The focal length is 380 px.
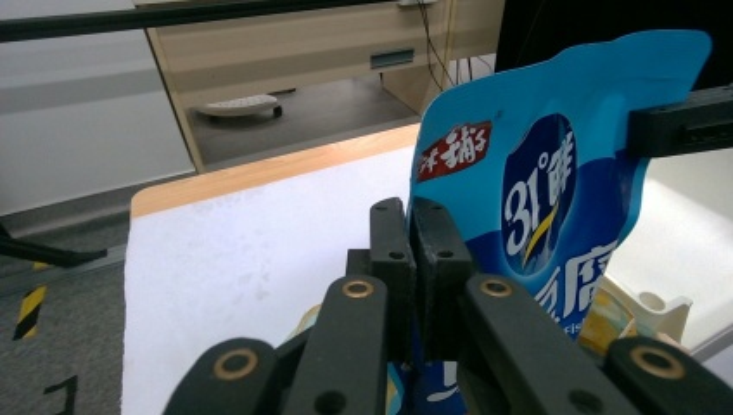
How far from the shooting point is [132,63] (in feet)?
3.941

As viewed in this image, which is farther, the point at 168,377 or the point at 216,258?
the point at 216,258

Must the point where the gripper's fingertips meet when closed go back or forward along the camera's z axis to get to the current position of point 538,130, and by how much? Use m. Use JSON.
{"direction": "forward", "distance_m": 0.025}

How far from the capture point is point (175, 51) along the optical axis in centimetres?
126.3

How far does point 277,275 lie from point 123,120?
1.228 m

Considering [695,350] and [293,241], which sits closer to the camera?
[695,350]

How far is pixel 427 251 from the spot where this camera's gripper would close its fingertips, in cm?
3.1

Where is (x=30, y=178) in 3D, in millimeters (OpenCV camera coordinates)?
(-1136, -97, 1255)

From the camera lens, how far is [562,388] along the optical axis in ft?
0.161

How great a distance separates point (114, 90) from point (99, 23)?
414 millimetres

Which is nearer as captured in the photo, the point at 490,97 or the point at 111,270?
the point at 490,97

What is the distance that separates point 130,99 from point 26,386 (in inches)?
34.29

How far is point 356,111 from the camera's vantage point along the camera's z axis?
2068 millimetres

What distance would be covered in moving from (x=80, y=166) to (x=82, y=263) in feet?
1.162

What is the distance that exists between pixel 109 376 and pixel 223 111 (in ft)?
4.281

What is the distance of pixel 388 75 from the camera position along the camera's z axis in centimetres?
221.3

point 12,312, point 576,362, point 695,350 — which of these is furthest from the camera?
point 12,312

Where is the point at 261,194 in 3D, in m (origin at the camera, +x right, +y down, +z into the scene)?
(-0.136, -0.017, 0.487)

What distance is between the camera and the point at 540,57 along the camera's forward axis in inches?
58.31

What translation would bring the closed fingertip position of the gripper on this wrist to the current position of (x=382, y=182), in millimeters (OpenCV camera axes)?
(12, -41, 391)

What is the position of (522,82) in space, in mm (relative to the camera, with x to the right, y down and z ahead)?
(51, -41, 123)

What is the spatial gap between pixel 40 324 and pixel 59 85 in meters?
0.712

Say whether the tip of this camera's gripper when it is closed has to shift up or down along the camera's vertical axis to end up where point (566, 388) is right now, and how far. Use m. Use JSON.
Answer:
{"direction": "down", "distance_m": 0.016}

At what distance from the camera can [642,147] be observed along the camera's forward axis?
0.168 meters

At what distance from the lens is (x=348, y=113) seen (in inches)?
80.41

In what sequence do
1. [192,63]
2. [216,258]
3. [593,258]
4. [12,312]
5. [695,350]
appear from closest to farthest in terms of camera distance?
1. [593,258]
2. [695,350]
3. [216,258]
4. [12,312]
5. [192,63]

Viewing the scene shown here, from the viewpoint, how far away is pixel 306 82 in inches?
60.00
